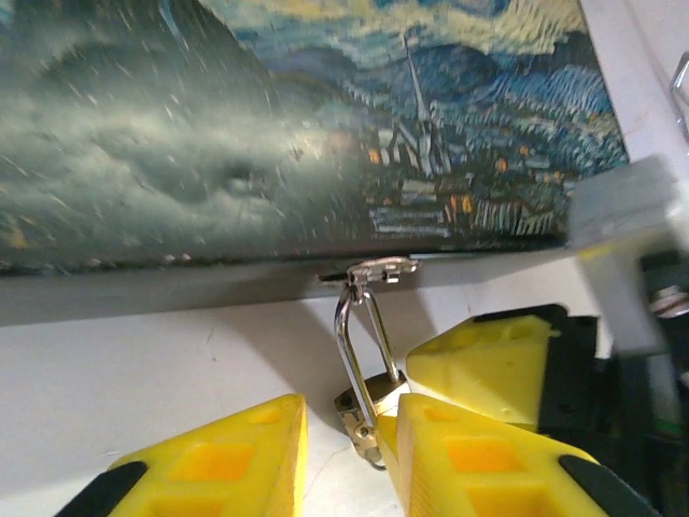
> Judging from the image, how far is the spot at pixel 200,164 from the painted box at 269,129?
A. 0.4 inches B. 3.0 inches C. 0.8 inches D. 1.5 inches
C
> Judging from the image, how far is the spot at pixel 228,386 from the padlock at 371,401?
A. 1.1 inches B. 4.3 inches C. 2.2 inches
C
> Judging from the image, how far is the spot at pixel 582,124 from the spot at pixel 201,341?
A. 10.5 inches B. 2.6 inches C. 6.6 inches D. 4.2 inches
C
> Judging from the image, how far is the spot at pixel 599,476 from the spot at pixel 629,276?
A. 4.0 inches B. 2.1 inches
B
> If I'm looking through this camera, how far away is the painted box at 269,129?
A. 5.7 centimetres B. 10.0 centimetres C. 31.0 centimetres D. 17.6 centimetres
B
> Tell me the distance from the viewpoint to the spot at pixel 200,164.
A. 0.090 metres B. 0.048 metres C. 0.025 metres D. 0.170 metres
A
